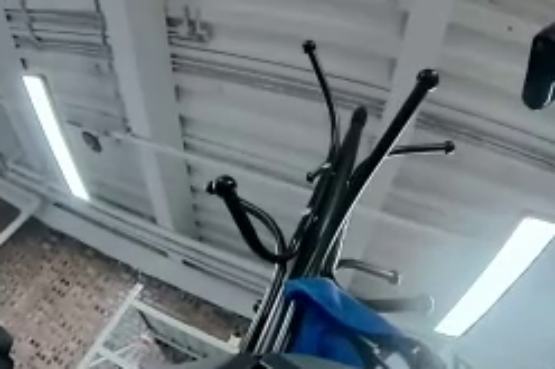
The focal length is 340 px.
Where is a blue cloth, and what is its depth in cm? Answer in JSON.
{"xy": [334, 318], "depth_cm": 27.9}
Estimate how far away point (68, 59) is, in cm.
262.7
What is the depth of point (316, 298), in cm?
28.2
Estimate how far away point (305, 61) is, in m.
1.890
